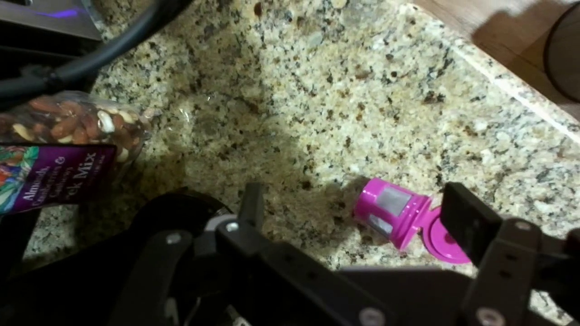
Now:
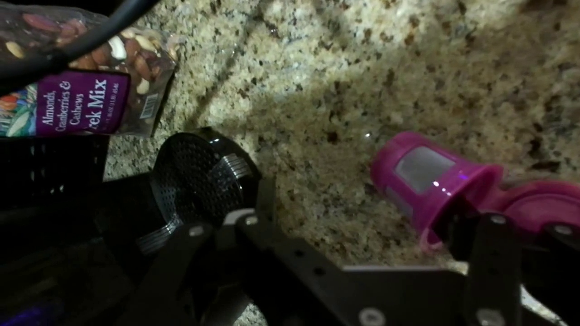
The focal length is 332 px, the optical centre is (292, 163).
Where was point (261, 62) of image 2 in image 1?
[241, 131]
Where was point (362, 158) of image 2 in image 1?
[331, 198]
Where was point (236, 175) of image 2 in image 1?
hidden
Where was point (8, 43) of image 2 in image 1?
[15, 125]
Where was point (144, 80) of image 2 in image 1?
[125, 150]
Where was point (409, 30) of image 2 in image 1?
[359, 112]
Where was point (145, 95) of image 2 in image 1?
[122, 163]
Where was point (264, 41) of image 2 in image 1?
[245, 115]
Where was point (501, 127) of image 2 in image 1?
[419, 169]
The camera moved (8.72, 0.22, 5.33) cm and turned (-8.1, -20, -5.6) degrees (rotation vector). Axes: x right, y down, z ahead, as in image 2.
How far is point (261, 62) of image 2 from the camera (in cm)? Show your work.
Match in image 1: (241, 131)
Lens distortion: small
Corrected for the turn = (241, 131) rotated by (8.1, 20, 5.6) degrees = (364, 82)
Parallax in x = 364 - 261 = 103 px
Pixels from centre = 364 - 292 = 72 px
Depth = (focal length * move right - pixels from centre * move ahead) / parallax = (332 * 8.72 - 72 * 5.33) / 103 = (2895.04 - 383.76) / 103 = 2511.28 / 103 = 24.4 cm
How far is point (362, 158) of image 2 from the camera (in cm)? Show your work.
Match in image 1: (331, 198)
Lens distortion: small
Corrected for the turn = (331, 198) rotated by (8.1, 20, 5.6) degrees = (457, 162)
Parallax in x = 457 - 362 = 95 px
Pixels from centre = 457 - 292 = 165 px
Depth = (focal length * move right - pixels from centre * move ahead) / parallax = (332 * 8.72 - 165 * 5.33) / 95 = (2895.04 - 879.45) / 95 = 2015.59 / 95 = 21.2 cm
